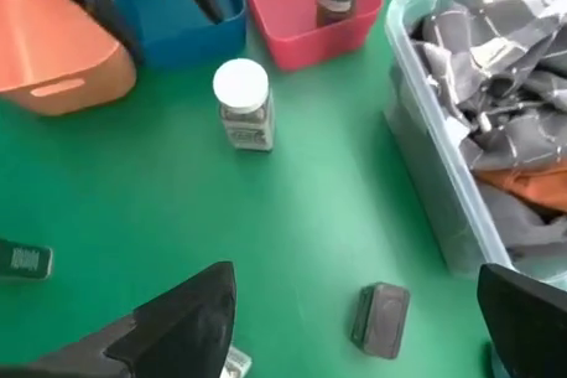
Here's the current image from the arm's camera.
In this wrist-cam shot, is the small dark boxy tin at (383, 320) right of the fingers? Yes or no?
yes
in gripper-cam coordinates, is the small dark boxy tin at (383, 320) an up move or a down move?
In the picture, down.
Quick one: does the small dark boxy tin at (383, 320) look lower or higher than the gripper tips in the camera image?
The small dark boxy tin at (383, 320) is lower in the camera image.
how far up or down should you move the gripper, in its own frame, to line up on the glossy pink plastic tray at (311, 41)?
Jog 7.4 centimetres up.
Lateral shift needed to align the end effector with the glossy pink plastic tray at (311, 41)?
2.2 centimetres to the left to line up with the glossy pink plastic tray at (311, 41).
